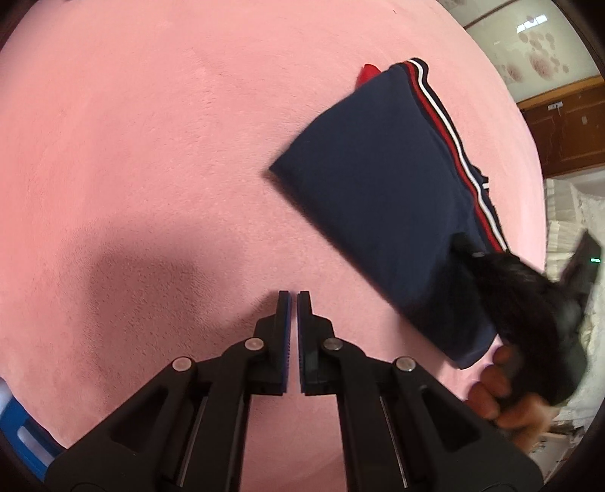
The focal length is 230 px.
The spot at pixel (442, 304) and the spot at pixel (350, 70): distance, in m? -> 0.197
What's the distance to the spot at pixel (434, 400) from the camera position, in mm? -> 46
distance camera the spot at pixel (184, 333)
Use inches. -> 4.0
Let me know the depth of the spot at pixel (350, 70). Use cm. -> 14.6
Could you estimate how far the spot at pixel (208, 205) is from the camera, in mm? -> 110
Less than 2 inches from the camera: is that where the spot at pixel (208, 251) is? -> no
